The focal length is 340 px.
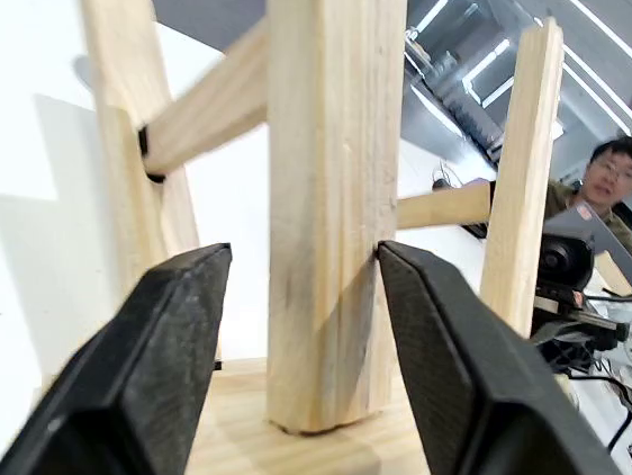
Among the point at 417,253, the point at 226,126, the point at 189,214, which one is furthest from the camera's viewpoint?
the point at 189,214

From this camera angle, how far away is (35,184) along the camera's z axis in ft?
0.64

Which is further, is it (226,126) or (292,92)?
(226,126)

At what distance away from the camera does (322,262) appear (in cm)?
8.7

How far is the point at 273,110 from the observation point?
100 millimetres

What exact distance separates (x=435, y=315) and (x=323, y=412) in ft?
0.15

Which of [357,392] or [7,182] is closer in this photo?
[357,392]

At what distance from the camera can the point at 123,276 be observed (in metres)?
0.20

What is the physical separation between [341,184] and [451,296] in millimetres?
42

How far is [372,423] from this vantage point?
100mm

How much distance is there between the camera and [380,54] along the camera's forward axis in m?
0.10

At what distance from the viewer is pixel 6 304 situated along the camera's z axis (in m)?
0.15

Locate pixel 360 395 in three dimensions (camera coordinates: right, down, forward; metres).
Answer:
(0.013, 0.045, 0.095)

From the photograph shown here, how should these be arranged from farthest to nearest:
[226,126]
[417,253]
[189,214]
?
[189,214], [226,126], [417,253]

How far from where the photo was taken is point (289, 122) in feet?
0.31

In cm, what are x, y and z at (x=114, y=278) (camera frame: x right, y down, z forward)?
(-11.2, 2.3, 19.2)

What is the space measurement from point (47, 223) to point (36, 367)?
7.7cm

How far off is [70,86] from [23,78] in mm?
28

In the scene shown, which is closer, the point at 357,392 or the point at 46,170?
the point at 357,392

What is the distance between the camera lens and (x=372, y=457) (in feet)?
0.30

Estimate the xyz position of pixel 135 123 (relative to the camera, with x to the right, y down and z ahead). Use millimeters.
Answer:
(-110, -70, 214)

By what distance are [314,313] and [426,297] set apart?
0.03m

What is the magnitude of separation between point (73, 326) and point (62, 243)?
1.89 inches
